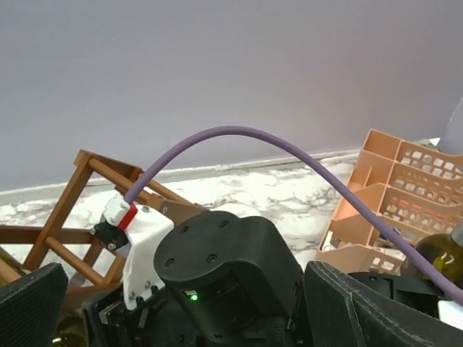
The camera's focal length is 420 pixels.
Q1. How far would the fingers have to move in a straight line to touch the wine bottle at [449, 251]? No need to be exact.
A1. 41 cm

